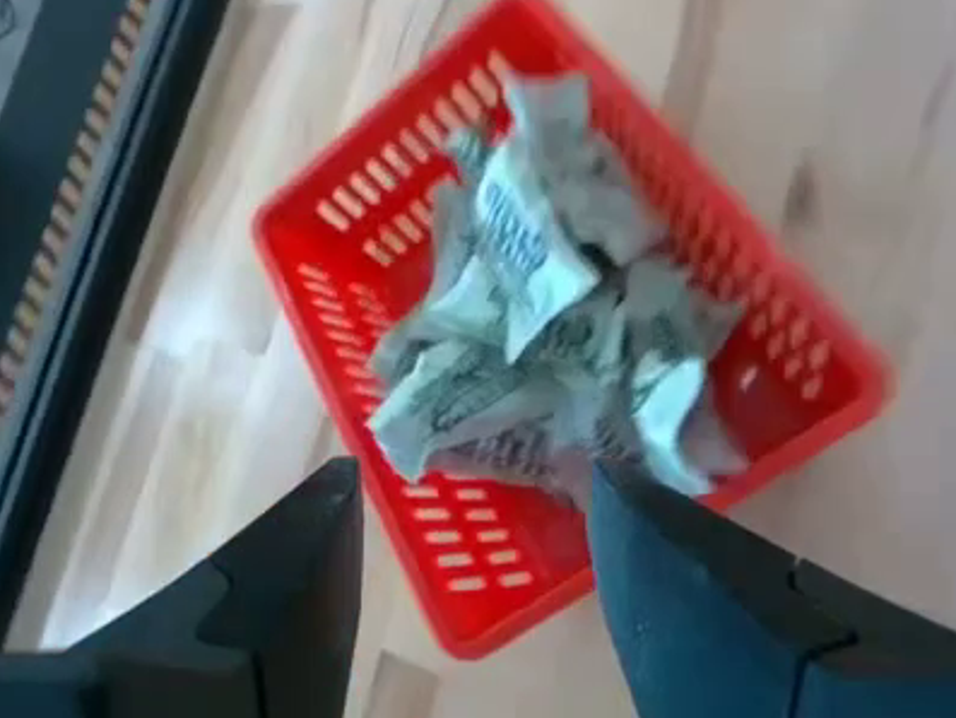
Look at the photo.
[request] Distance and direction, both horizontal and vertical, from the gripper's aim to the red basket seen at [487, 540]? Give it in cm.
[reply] Move 1.2 cm to the right and 6.9 cm down to align with the red basket.
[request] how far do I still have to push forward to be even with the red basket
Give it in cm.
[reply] Roughly 9.3 cm ahead of the tips.
